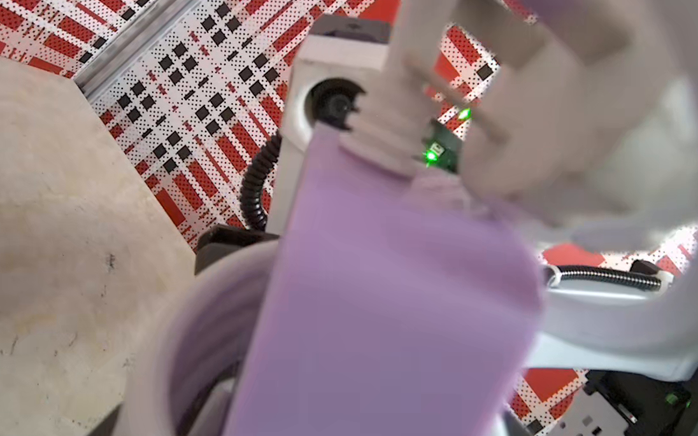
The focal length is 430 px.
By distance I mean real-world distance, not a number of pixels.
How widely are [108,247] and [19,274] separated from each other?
0.446 feet

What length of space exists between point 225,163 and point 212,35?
0.711 ft

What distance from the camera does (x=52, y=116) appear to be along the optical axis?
1.760 ft

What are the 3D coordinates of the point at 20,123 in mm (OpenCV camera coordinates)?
(-391, -105, 464)

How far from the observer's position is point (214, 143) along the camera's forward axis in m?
0.74

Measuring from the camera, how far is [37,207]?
0.41 meters

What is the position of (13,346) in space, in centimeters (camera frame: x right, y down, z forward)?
(-25.5, 9.1, 30.9)

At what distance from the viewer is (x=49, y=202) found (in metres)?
0.43

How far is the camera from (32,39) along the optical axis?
0.57 meters

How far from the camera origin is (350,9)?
715 mm

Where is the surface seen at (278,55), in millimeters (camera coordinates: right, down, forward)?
(-125, -269, 724)

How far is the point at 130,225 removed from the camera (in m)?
0.55

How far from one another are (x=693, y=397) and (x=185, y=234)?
0.68 m

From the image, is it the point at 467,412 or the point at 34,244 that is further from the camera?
the point at 34,244

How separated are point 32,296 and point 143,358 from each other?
375 mm

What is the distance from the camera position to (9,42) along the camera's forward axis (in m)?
0.54

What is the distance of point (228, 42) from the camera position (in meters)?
0.72

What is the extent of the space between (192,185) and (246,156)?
0.11 m

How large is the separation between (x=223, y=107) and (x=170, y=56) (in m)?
0.13
